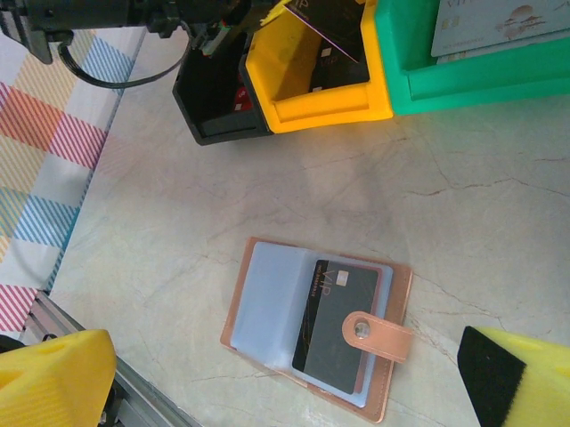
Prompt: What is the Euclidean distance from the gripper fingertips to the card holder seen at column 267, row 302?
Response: 201 mm

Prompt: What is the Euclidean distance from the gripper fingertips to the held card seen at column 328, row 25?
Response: 254 mm

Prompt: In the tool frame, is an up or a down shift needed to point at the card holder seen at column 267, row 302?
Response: down

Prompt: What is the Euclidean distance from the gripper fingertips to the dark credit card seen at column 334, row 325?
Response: 173 mm

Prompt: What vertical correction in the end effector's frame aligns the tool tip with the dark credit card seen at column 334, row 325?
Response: down by 113 mm

